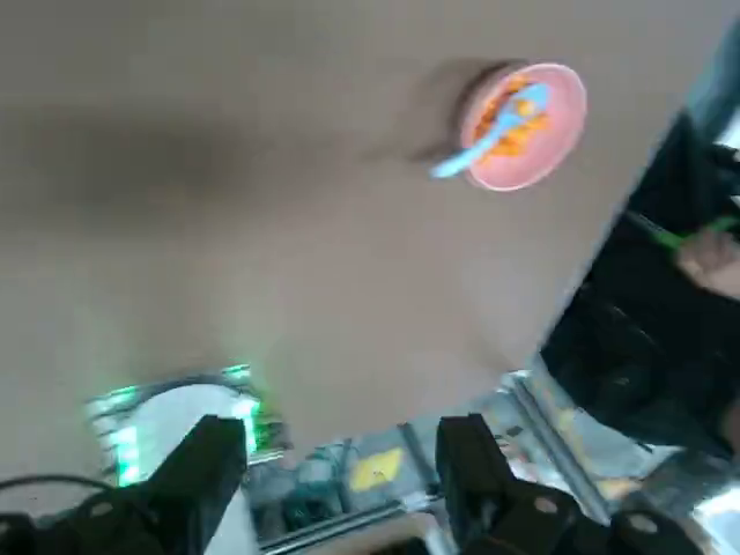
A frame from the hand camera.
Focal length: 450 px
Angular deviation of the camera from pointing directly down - 47 deg
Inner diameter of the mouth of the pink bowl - 5.0 inches
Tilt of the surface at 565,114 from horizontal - 73 deg
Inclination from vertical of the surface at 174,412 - 12 deg
